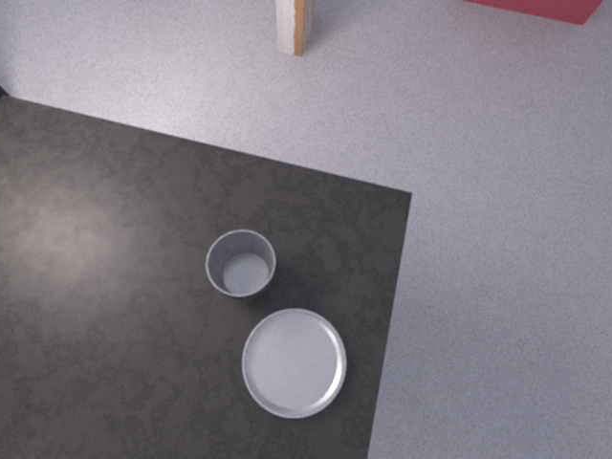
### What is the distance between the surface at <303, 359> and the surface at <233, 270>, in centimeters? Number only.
22

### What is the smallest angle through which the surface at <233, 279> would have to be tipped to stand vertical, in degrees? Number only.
90

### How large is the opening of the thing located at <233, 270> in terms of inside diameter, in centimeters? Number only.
12

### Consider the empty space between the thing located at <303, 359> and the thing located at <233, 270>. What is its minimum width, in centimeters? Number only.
4

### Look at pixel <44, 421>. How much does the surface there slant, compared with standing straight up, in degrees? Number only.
90

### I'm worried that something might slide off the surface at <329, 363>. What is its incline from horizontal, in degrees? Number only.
0

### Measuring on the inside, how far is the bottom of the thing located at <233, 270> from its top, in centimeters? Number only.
8

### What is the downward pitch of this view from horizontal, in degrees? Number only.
69

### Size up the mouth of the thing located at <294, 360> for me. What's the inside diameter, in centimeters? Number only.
18

